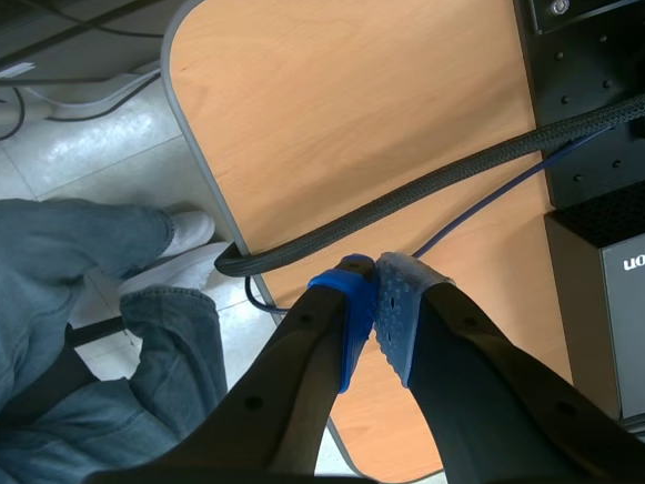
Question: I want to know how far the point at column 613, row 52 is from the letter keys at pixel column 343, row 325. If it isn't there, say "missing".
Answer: missing

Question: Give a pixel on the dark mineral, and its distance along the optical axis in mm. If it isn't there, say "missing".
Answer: missing

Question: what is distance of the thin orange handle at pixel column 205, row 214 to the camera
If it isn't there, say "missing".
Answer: missing

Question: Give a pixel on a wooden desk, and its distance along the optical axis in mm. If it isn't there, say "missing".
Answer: column 343, row 124, 315mm

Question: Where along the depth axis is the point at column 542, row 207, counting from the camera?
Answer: I'd say 337mm.

